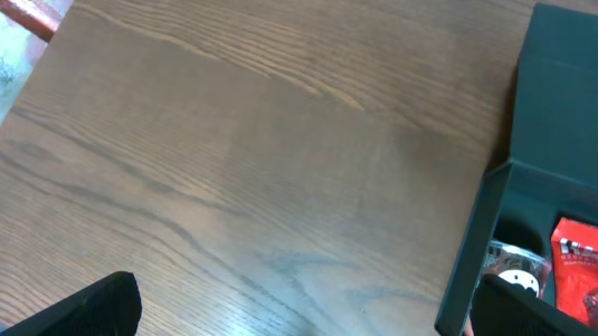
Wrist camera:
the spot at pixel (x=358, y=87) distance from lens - 19 inches
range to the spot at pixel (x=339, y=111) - 18 inches
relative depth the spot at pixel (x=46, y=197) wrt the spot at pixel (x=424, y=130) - 3 inches
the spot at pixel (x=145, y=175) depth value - 20 inches
